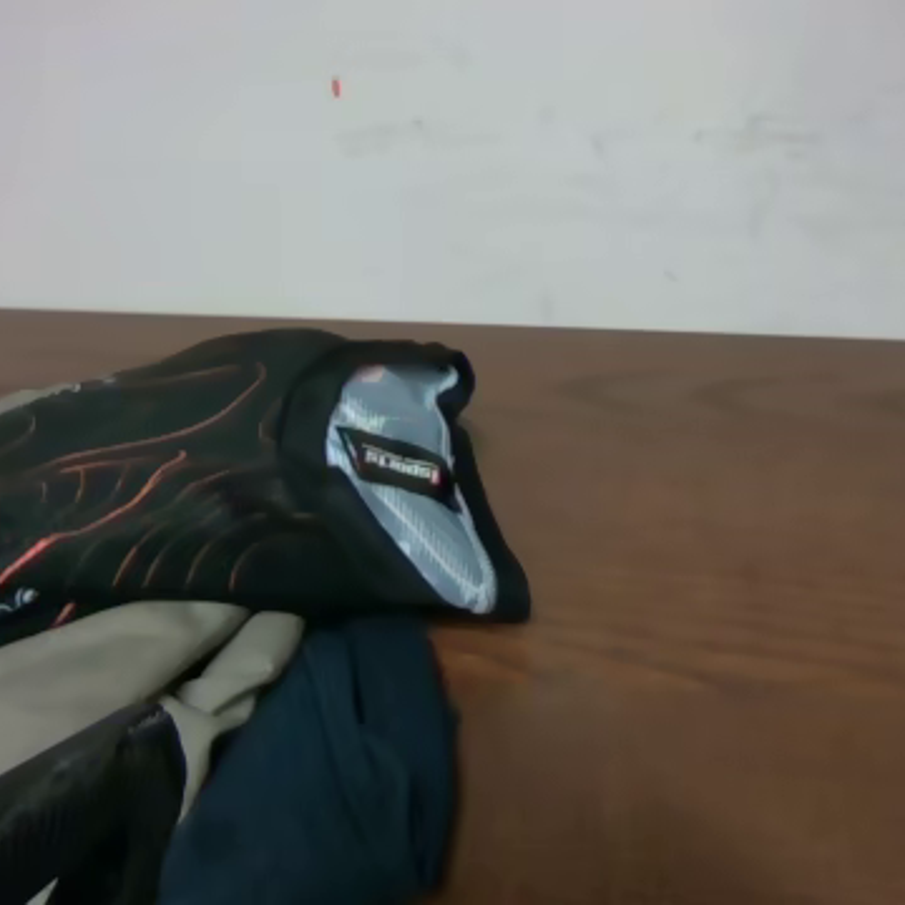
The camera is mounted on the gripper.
The dark blue garment located at (315, 828) sits 16.3 cm from the gripper's fingertips.
